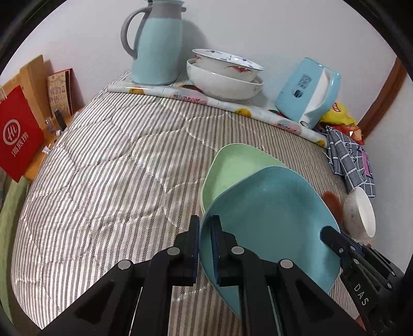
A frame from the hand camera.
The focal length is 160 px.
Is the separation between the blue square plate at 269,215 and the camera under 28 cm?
yes
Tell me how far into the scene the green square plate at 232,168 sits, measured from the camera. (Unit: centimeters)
It's 22.8 cm away.
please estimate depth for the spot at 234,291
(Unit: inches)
About 3.9 in from the camera.
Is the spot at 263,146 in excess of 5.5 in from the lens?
yes
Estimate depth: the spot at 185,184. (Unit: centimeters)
Roughly 21.6 cm from the viewpoint.
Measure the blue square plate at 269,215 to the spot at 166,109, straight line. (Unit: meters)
Somewhere around 0.270 m.
